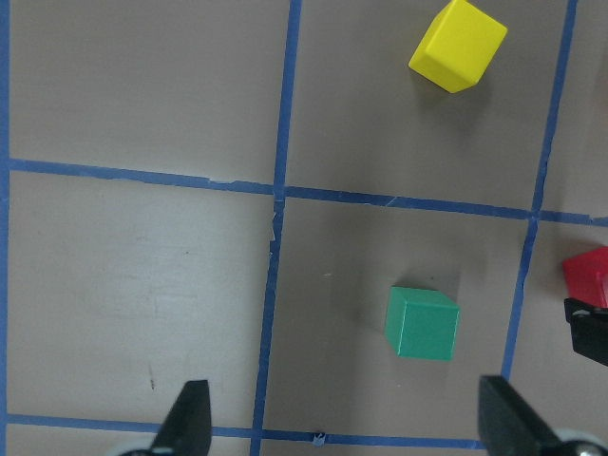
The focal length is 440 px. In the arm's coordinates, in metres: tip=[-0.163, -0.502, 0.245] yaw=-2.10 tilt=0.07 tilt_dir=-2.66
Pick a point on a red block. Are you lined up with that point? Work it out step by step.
Red block: at (585, 271)
Spot straight below the gripper: (303, 253)
Gap right in the image ≈ 0.253 m
Gap up in the image ≈ -0.017 m
Image right, in the arm's axes = (cos(yaw), sin(yaw)) = (cos(-2.10), sin(-2.10)) = (-0.505, -0.863)
Image up, in the arm's axes = (-sin(yaw), cos(yaw)) = (0.863, -0.505)
Move = gap right × image right + gap up × image up = 0.253 × (-0.505, -0.863) + (-0.017) × (0.863, -0.505) = (-0.142, -0.210) m
Target = tip + move = (-0.163, -0.502) + (-0.142, -0.210) = (-0.305, -0.712) m
Distance to move = √((-0.142)² + (-0.210)²) = 0.254 m
Lined up (within 0.02 m)? 0.254 ≥ 0.02, so no
